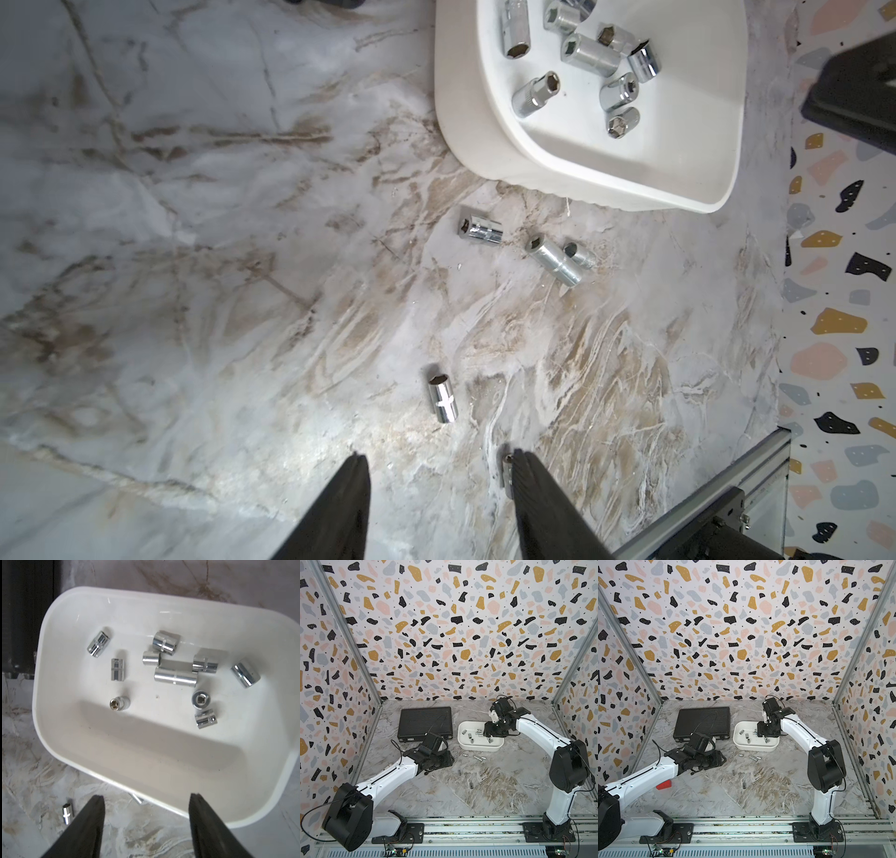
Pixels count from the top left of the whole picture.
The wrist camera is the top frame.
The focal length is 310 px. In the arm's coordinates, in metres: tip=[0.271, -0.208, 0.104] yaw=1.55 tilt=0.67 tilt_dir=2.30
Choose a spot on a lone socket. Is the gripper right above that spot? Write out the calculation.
Lone socket: at (444, 401)
Spot straight below the gripper: (360, 384)
Offset right in the image ≈ 0.047 m
Offset up in the image ≈ -0.013 m
Image right, in the arm's axes = (cos(yaw), sin(yaw)) = (cos(1.55), sin(1.55)) = (0.021, 1.000)
Image up, in the arm's axes = (-sin(yaw), cos(yaw)) = (-1.000, 0.021)
Move = offset right × image right + offset up × image up = 0.047 × (0.021, 1.000) + (-0.013) × (-1.000, 0.021) = (0.014, 0.047) m
New position = tip + move = (0.271, -0.208) + (0.014, 0.047) = (0.285, -0.161) m
Length of the move = √(0.014² + 0.047²) = 0.049 m
Lined up (within 0.02 m)? 0.049 ≥ 0.02, so no
